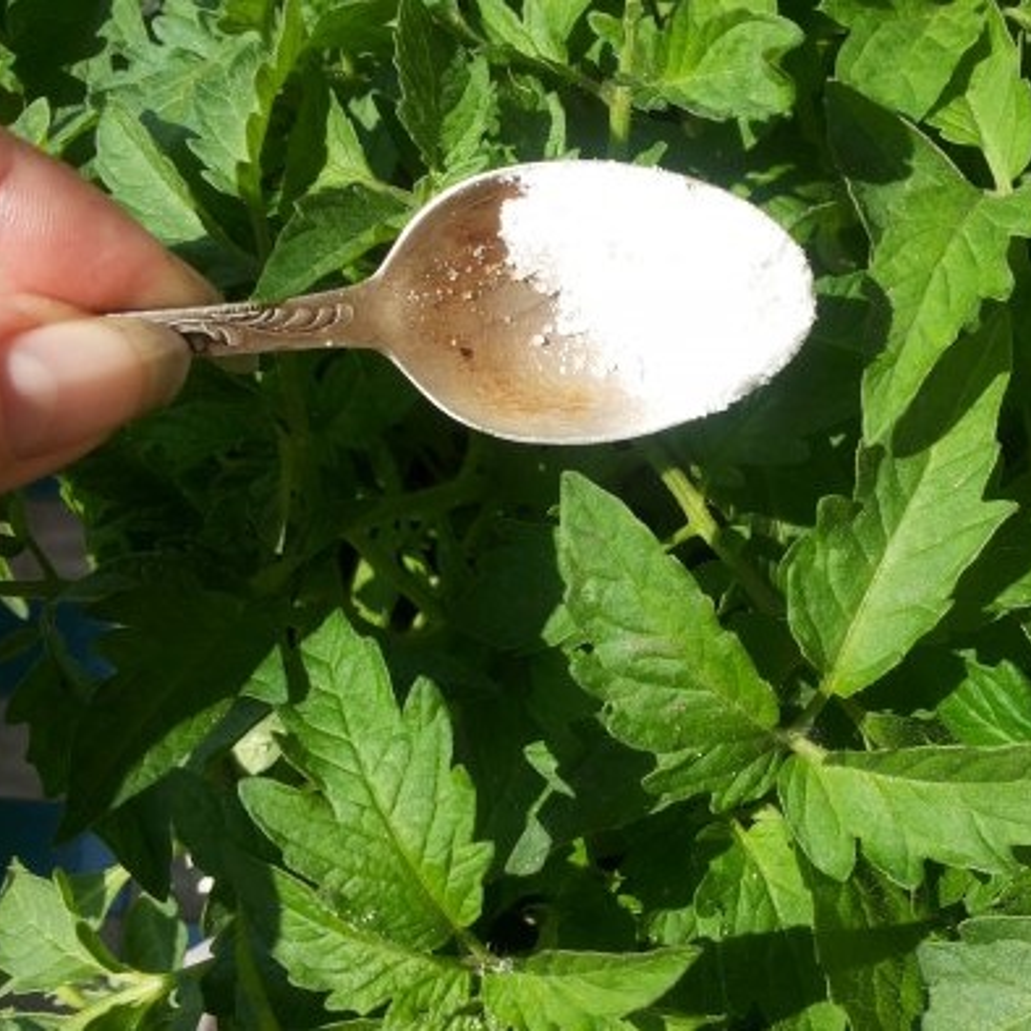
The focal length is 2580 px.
the powder pile on spoon major axis length: 5.0 cm
the powder pile on spoon width estimate: 3.4 cm
the green leaf at pixel (x=948, y=804) camera depth: 37.0 cm
